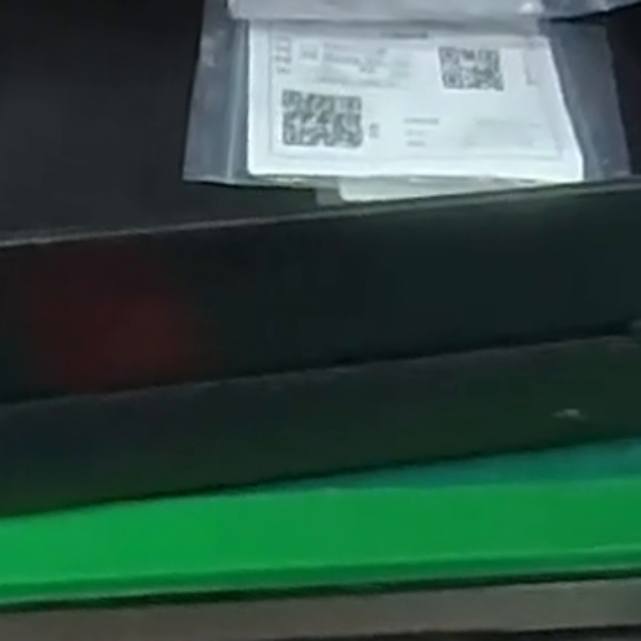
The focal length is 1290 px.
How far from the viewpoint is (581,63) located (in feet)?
1.15

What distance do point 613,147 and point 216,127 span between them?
98 millimetres

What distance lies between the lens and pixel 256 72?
33.0cm

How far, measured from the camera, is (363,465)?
1.137 ft

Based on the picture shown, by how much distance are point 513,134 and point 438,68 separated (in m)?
0.03

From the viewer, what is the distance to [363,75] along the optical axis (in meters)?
0.34

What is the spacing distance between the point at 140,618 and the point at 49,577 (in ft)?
0.27

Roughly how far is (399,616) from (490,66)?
17.9 centimetres

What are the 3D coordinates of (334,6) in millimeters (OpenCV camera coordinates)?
(3, -81, 338)

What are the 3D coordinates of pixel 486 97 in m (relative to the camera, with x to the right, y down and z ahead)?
(0.042, -0.056, 0.334)

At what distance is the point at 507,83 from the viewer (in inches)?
13.41

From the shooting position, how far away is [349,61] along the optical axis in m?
0.34

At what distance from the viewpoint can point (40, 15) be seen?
0.37m

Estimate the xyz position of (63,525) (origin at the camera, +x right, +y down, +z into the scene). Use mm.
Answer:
(-68, 55, 336)

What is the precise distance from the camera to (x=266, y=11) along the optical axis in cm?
33.8

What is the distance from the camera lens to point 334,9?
33.7 centimetres
